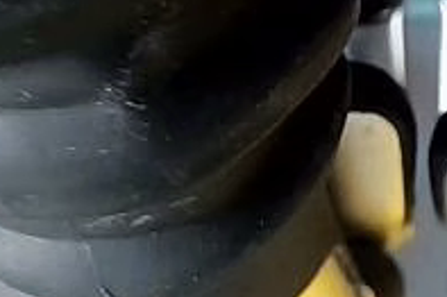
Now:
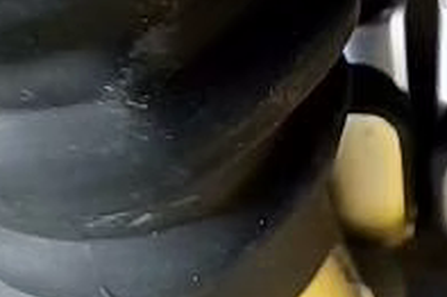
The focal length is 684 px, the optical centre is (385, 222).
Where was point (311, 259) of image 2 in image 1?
on the gripper
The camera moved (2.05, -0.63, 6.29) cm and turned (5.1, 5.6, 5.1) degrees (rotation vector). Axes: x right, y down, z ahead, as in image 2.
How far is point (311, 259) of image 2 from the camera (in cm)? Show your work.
Same point in image 1: it moves with the camera, so can't triangulate
Depth ~ 8.6 cm
